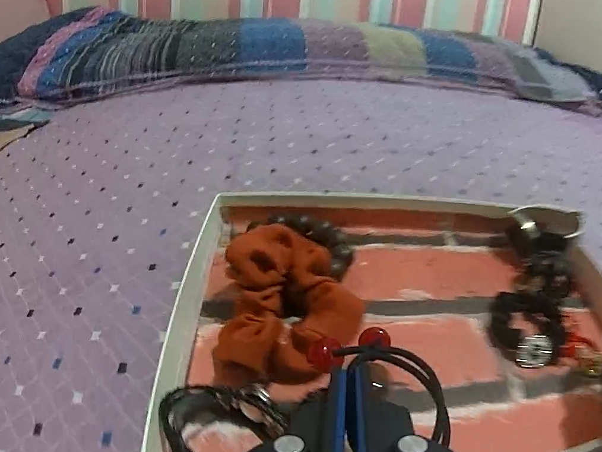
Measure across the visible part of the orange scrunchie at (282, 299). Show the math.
Real span ≈ 7.6 cm
Opposite edges: (237, 298), (363, 313)
Span in pixels = √((363 − 237)² + (313 − 298)²) = 127 px
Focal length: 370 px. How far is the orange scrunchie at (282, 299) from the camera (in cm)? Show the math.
Distance from the camera = focal length × real span / span in pixels = 370 × 7.6 / 127 = 22.1 cm
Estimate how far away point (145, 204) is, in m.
0.34
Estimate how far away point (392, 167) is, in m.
0.43
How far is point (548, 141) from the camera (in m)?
0.64
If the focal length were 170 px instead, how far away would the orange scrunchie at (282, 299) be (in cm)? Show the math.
Distance from the camera = focal length × real span / span in pixels = 170 × 7.6 / 127 = 10.2 cm
